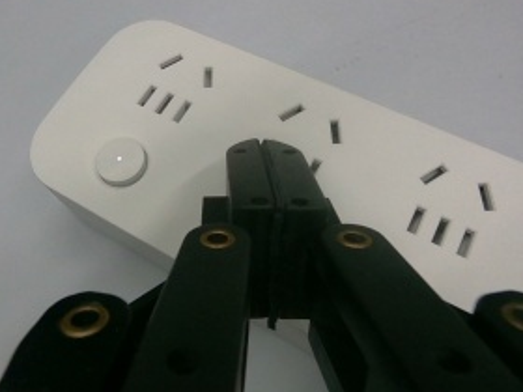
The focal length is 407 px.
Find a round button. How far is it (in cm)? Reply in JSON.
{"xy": [122, 161], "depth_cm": 11.9}
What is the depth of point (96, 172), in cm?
12.1
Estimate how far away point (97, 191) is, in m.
0.118
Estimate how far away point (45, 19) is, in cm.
19.0
